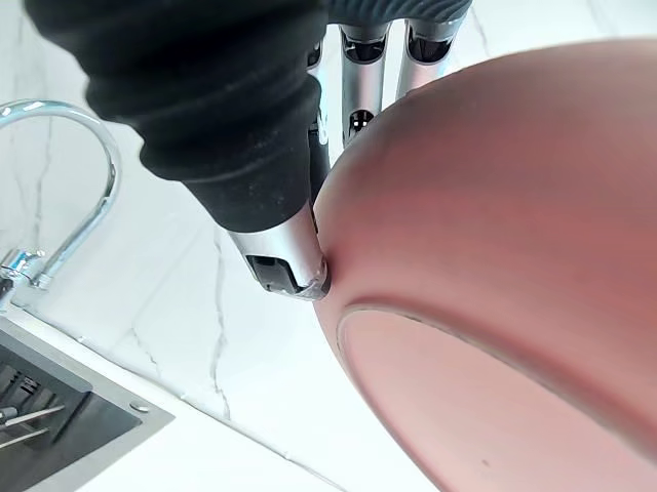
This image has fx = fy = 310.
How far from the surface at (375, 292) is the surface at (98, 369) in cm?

A string stretched from the surface at (98, 369) to the surface at (375, 292) would measure 50.3cm.

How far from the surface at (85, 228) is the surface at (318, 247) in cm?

A string stretched from the surface at (318, 247) to the surface at (85, 228) would measure 52.7cm.

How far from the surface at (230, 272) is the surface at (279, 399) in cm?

A string stretched from the surface at (279, 399) to the surface at (230, 272) would measure 20.3cm.

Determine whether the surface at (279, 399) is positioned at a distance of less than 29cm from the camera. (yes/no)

no

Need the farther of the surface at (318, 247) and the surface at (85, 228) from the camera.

Given the surface at (318, 247) and the surface at (85, 228), the farther one from the lens is the surface at (85, 228).

